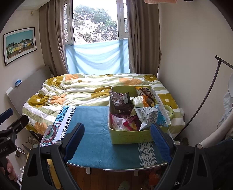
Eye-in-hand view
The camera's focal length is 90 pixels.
Q1. The green cardboard box seen at (128, 135) or the spot at (171, 113), farther from camera? Format: JSON
A1. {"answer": "spot at (171, 113)"}

Q2. Say whether the teal cloth seen at (93, 131) sits closer to the lens than the flowered quilt seen at (81, 90) does. Format: JSON
A2. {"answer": true}

Q3. Camera distance of the spot at (120, 97) in cm? Format: JSON
A3. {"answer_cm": 39.1}

Q4. Please compare the spot at (179, 78) and the spot at (142, 62) and say which is nearer to the camera. Format: JSON
A4. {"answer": "spot at (179, 78)"}

Q5. Say the depth of the spot at (82, 171). (in cm) Format: JSON
A5. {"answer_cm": 73.8}

Q6. Can you tell how far the spot at (140, 80) is from the camera in cm? Format: JSON
A6. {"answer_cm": 114.4}

Q7. What is the Euclidean distance between the teal cloth seen at (93, 131) and the spot at (41, 74) in cm? Format: JSON
A7. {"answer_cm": 150.2}

